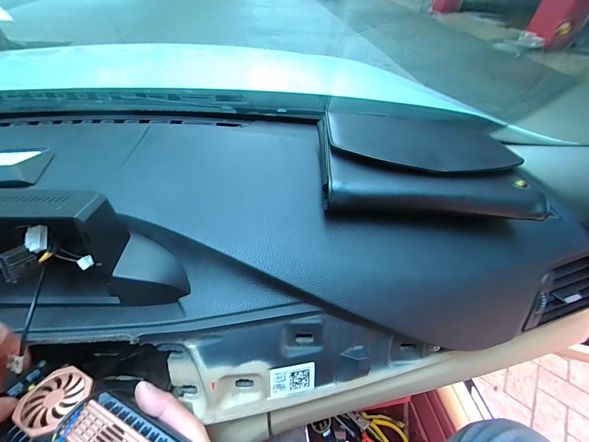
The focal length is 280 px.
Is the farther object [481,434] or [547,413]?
[547,413]

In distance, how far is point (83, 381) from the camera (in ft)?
0.73

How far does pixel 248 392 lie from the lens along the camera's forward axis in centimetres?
26.4

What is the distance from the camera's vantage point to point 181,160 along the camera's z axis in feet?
1.15

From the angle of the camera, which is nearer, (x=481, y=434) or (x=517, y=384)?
(x=481, y=434)

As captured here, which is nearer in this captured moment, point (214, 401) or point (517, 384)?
point (214, 401)

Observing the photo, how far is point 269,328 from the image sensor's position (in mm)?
259

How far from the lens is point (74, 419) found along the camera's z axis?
7.81 inches

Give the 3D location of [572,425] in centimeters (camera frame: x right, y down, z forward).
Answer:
(112.3, 82.8, 111.5)

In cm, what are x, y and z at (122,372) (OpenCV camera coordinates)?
(-19.4, 17.1, 31.2)

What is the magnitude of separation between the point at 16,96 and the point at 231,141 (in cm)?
32.6

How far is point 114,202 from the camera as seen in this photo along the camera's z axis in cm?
28.5

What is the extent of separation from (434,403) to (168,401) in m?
0.77

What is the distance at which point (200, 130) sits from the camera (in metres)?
0.41

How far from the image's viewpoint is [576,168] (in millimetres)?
356

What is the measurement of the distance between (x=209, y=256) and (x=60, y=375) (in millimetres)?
147

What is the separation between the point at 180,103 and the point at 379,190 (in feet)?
1.15

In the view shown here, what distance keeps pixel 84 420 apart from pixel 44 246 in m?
0.14

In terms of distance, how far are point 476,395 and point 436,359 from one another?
617mm

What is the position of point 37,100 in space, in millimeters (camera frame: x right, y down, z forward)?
(-389, -182, 418)

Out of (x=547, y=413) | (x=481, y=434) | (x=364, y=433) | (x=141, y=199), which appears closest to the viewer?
(x=141, y=199)

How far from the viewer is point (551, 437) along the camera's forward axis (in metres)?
1.08

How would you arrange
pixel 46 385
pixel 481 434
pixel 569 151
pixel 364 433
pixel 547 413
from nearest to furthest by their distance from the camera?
1. pixel 46 385
2. pixel 569 151
3. pixel 481 434
4. pixel 364 433
5. pixel 547 413
